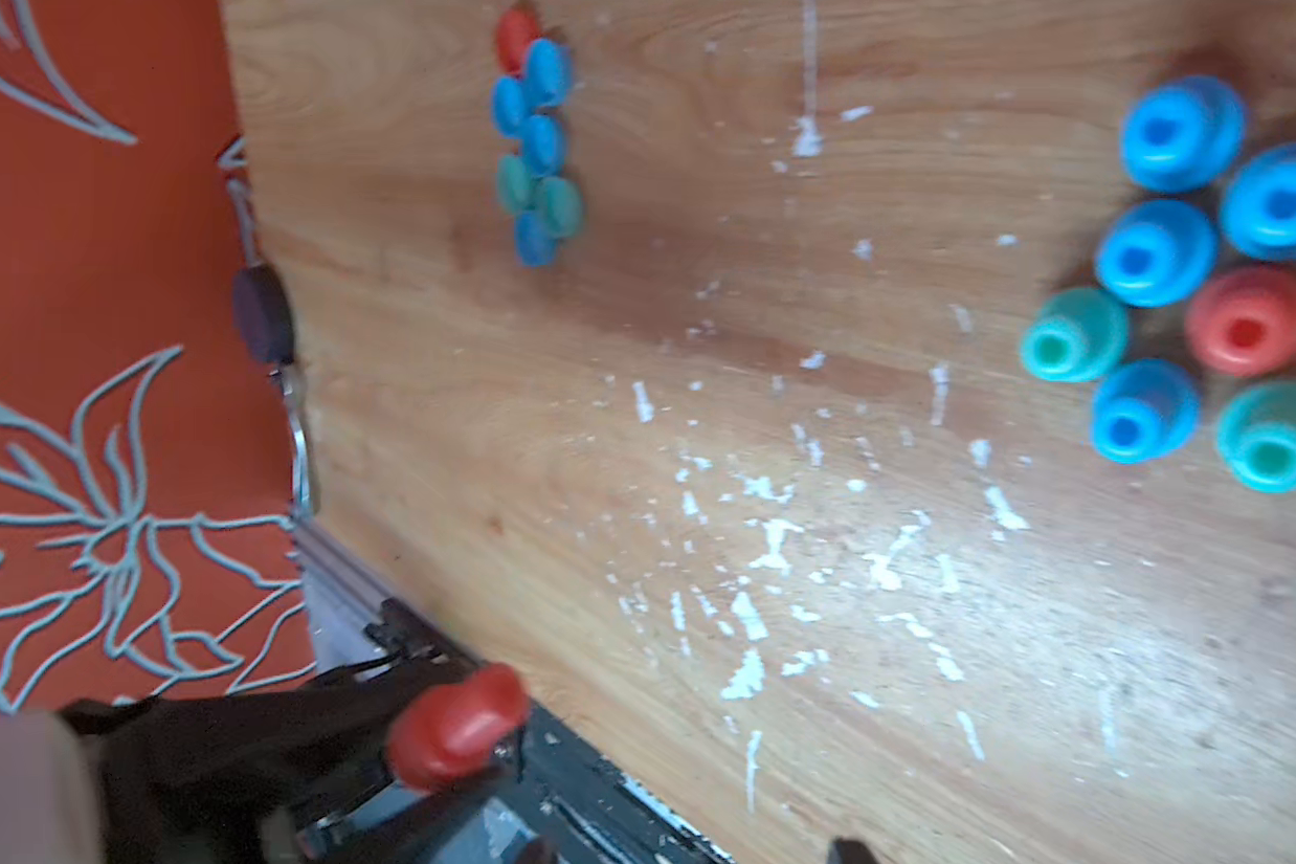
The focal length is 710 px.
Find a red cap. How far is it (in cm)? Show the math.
Location: (1249, 327)
Endpoints: (1229, 273), (1272, 370)
Size in the image = √((1272 - 1229)² + (370 - 273)²) = 106 px
True size ≈ 2.4 cm
Depth = focal length · true size / size in the image = 710 · 2.4 / 106 = 16.1 cm
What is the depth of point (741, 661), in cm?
35.3
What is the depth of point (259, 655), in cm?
77.0
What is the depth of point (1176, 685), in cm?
22.5
